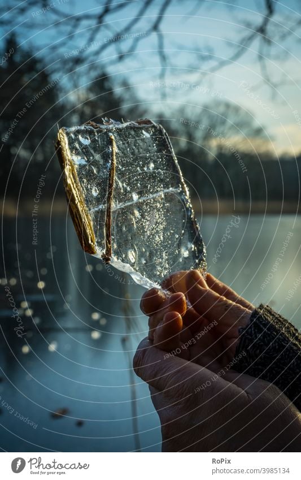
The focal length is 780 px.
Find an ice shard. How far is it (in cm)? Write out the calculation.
Pixel: (130, 198)
Endpoints: (84, 124), (173, 271)
Apparent size = √((173 - 84)² + (271 - 124)²) = 172 px
Physical size ≈ 15.2 cm
Distance from the camera = focal length × physical size / apparent size = 780 × 15.2 / 172 = 68.9 cm
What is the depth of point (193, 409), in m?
0.651
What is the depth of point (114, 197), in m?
0.676
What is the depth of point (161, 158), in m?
0.717
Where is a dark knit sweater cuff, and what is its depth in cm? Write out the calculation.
Pixel: (271, 351)
Endpoints: (253, 312), (299, 409)
Apparent size = √((299 - 253)² + (409 - 312)²) = 107 px
Physical size ≈ 9.4 cm
Distance from the camera = focal length × physical size / apparent size = 780 × 9.4 / 107 = 68.5 cm
